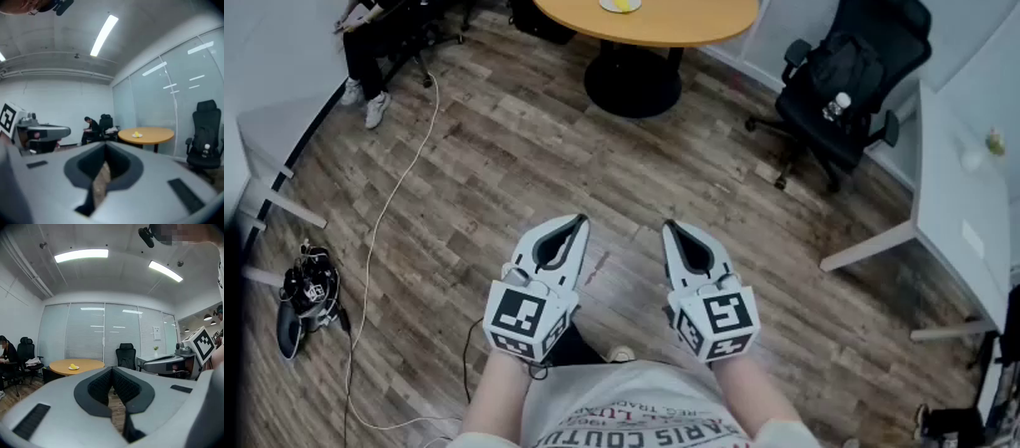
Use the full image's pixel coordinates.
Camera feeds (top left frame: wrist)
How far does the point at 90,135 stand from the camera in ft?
6.357

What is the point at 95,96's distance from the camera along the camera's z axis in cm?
286.0

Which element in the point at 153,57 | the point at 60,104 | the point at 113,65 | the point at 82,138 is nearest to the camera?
the point at 153,57

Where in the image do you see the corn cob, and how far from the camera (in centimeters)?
[137, 134], 94.0 centimeters

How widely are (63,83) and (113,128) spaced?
113.46 inches

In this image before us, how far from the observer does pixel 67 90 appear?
90.89 inches

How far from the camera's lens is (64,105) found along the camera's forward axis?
2203 mm

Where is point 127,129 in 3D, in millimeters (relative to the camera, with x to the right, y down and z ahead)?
(367, 414, 1519)

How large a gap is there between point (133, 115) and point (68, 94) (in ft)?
8.605

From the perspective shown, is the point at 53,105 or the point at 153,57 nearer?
the point at 153,57

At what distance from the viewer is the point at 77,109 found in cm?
243.1

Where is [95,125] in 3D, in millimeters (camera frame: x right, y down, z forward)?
(-515, 413, 2026)

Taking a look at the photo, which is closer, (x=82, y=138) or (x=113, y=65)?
(x=82, y=138)

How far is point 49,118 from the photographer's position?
1.850m

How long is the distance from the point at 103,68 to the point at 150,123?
3.269m

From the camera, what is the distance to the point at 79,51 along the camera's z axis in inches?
67.06

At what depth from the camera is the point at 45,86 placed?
1850 millimetres

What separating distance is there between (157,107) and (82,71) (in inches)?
106.15
